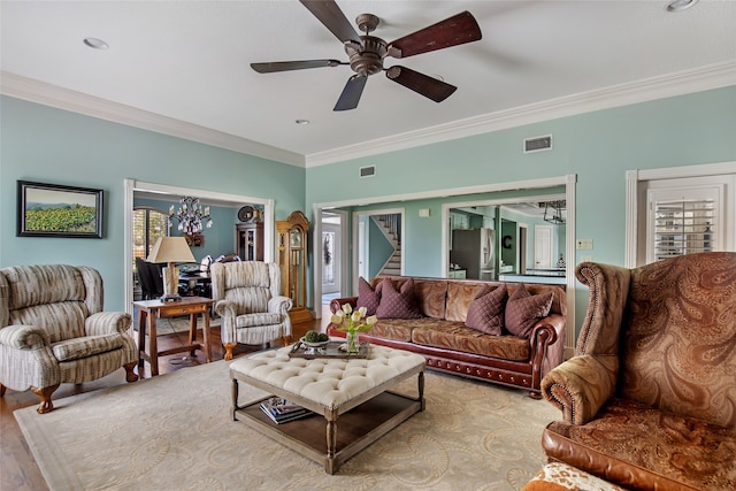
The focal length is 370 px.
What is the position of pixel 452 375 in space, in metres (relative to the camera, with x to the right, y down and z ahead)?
(0.83, 1.27, 3.59)

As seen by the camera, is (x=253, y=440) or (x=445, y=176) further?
(x=445, y=176)

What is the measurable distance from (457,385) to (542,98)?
306cm

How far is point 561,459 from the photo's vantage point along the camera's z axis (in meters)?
1.47

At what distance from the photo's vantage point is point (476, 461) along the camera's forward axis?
2129mm

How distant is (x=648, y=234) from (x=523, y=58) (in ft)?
6.91

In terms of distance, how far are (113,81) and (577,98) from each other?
4587 millimetres

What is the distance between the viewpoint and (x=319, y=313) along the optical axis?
6.50 meters

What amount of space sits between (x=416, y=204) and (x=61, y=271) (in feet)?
16.3

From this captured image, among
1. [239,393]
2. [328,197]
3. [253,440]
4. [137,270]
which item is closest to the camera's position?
[253,440]

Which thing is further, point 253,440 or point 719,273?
point 253,440

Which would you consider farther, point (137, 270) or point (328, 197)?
point (137, 270)

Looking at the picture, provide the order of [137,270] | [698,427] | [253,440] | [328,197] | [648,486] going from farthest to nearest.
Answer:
[137,270]
[328,197]
[253,440]
[698,427]
[648,486]

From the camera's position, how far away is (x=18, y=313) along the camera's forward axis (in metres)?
3.08

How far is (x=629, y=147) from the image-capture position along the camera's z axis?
3607 mm

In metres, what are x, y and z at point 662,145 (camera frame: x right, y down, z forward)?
(2.77, -0.94, 3.45)

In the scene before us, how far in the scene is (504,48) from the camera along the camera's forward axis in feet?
9.52

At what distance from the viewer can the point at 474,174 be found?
4.58 m

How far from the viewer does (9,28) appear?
104 inches

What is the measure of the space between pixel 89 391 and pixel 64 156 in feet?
7.94

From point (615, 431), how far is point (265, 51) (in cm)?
330

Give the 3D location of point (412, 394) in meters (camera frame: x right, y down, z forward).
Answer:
(0.37, 1.26, 3.11)

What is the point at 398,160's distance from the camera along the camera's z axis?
207 inches
